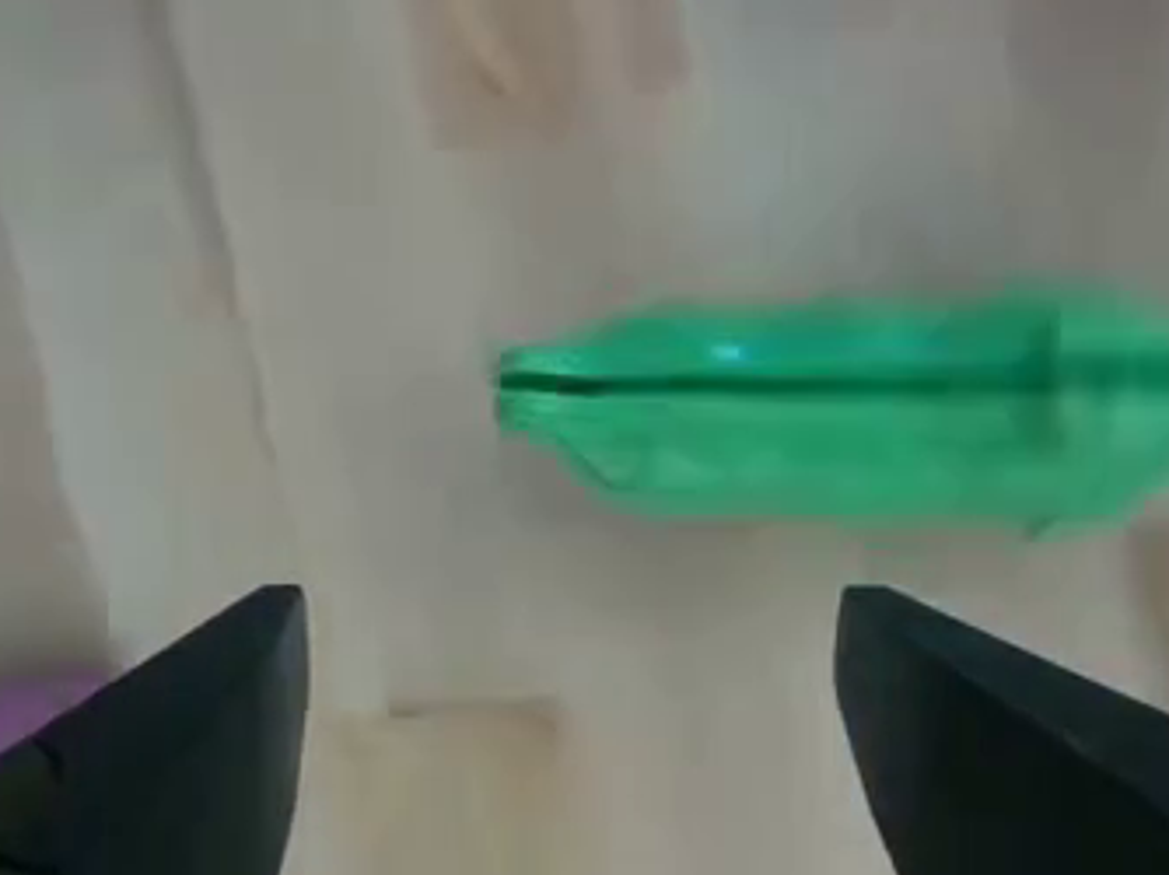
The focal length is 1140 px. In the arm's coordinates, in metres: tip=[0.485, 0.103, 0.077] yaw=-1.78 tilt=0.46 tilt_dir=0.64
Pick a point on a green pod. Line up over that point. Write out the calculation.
Green pod: pixel (869, 414)
Going straight down, the gripper lands at: (736, 536)
Error right in the picture ≈ 0.020 m
Error up in the picture ≈ 0.020 m
Picture right, in the arm's axes = (cos(yaw), sin(yaw)) = (cos(-1.78), sin(-1.78)) = (-0.208, -0.978)
Picture up, in the arm's axes = (-sin(yaw), cos(yaw)) = (0.978, -0.208)
Move = error right × picture right + error up × picture up = 0.020 × (-0.208, -0.978) + 0.020 × (0.978, -0.208) = (0.015, -0.024) m
New position = tip + move = (0.485, 0.103) + (0.015, -0.024) = (0.500, 0.079) m
Length of the move = √(0.015² + (-0.024)²) = 0.028 m
Already lined up (within 0.02 m)? 0.028 ≥ 0.02, so no
